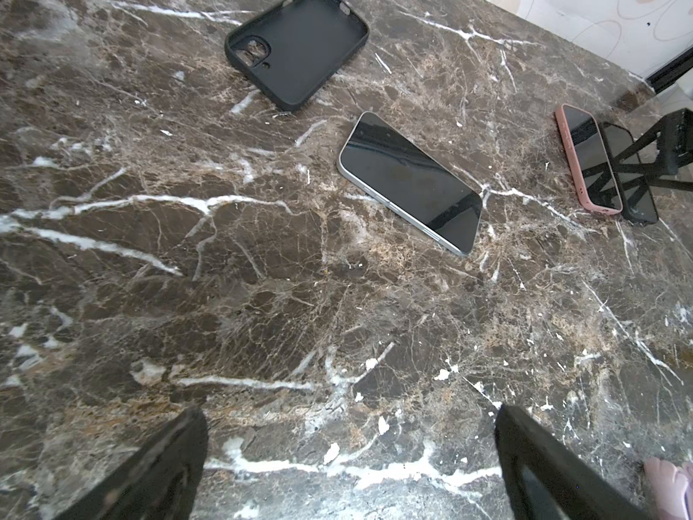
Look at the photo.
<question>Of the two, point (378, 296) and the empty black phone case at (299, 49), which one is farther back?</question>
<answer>empty black phone case at (299, 49)</answer>
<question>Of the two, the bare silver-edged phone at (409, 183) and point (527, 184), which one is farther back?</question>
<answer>point (527, 184)</answer>
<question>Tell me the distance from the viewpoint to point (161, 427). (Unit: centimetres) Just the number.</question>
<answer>16.2</answer>
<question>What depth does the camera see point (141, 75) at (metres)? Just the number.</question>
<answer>0.215</answer>
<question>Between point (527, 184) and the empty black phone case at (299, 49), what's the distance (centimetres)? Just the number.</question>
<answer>28.3</answer>
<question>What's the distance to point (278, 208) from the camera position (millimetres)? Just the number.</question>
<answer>222</answer>
